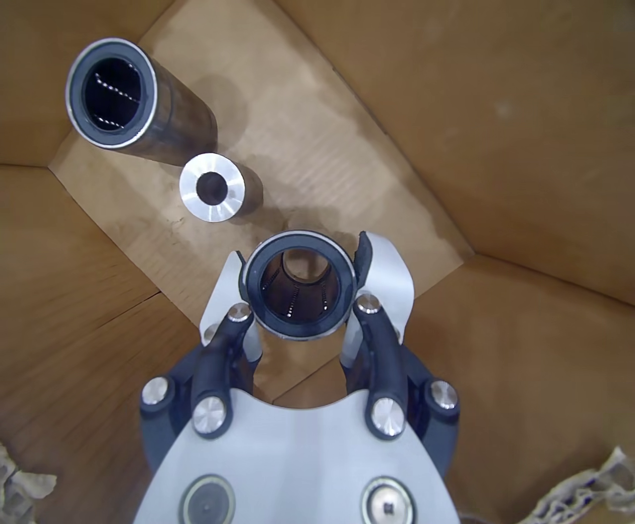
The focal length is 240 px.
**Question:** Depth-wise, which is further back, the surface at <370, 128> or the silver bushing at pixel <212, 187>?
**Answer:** surface at <370, 128>

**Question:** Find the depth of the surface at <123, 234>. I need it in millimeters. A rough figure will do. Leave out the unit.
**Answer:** 190

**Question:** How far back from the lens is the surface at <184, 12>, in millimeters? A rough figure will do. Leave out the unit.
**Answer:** 153

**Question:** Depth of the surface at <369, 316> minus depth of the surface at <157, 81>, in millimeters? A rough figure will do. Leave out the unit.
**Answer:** -22

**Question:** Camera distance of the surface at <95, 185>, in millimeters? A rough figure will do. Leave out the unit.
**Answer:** 183

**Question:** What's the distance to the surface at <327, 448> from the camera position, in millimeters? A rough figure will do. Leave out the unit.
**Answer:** 52

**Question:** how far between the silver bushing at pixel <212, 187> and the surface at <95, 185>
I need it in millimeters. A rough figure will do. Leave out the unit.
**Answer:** 126

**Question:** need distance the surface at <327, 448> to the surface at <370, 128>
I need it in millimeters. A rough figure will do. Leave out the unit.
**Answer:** 178

